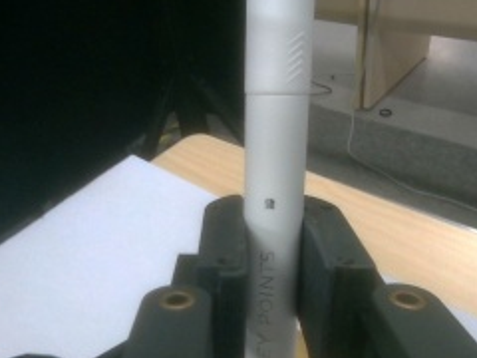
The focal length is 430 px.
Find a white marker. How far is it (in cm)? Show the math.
Location: (277, 160)
Edges: (246, 199), (303, 201)
Apparent size = sqrt((303 - 246)**2 + (201 - 199)**2) = 57 px
Actual size ~ 1.2 cm
Distance from the camera = focal length * actual size / apparent size = 430 * 1.2 / 57 = 9.1 cm
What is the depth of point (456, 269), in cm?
34.6
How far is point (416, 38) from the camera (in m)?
1.842
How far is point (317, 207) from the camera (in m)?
0.097
